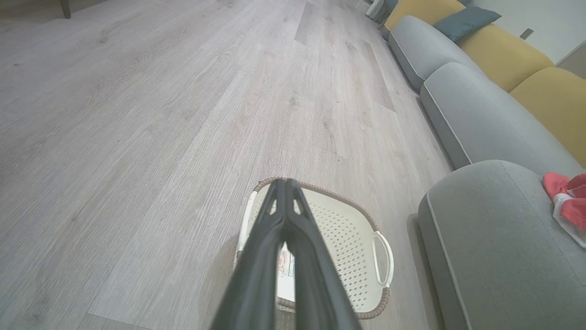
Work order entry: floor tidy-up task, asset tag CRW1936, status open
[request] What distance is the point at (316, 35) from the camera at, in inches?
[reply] Approximately 69.6 inches.
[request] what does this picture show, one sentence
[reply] A gripper's view of a room with a pale wood-look floor, a white basket and a grey and yellow sofa.
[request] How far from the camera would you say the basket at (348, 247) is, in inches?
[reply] Approximately 21.5 inches.
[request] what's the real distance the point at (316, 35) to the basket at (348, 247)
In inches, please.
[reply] Approximately 67.4 inches.
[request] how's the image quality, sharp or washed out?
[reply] Bright, hazy and washed out
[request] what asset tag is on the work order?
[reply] CRW1936
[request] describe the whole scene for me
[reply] A dark two-fingered gripper is over a white perforated basket with a brownish rim on a light wood-look floor. A grey sofa with yellow back cushions runs along the right side. There's a red and white cloth item on the sofa and a teal cushion further back.
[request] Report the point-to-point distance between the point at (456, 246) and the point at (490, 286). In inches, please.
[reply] Approximately 4.6 inches.
